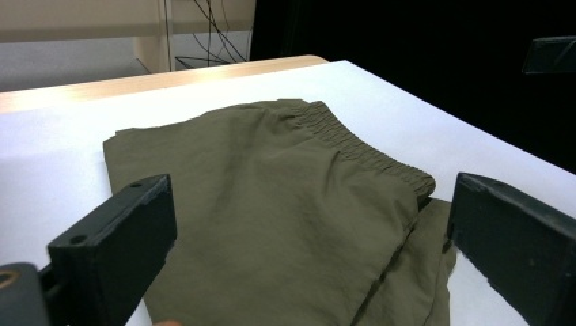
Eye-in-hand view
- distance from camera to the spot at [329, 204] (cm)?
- It's about 25.7 cm away.
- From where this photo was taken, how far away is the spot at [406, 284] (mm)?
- Approximately 220 mm.
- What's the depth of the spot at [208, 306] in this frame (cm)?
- Close to 19.3 cm.
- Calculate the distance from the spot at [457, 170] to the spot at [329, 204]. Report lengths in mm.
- That's roughly 232 mm.
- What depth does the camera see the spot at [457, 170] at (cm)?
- Roughly 38.9 cm from the viewpoint.
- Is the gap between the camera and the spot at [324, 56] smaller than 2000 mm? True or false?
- true
